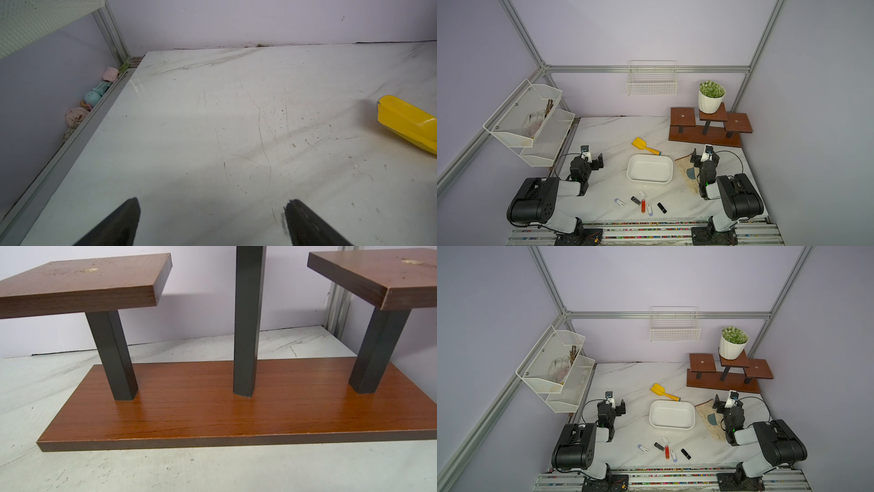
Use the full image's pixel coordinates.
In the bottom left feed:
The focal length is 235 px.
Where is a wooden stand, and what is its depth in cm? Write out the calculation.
Location: (252, 408)
Edge pixels: (61, 409), (428, 397)
Size in the image = sqrt((428 - 61)^2 + (409 - 397)^2) = 367 px
Actual size: about 46.6 cm
Depth = focal length * actual size / size in the image = 235 * 46.6 / 367 = 29.8 cm
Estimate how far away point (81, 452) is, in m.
0.26
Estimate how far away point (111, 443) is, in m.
0.26
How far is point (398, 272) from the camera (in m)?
0.20
